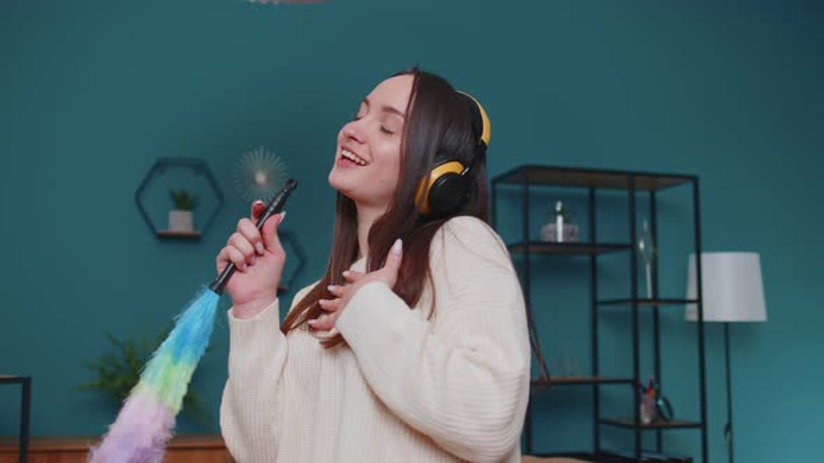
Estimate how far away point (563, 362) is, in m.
4.43
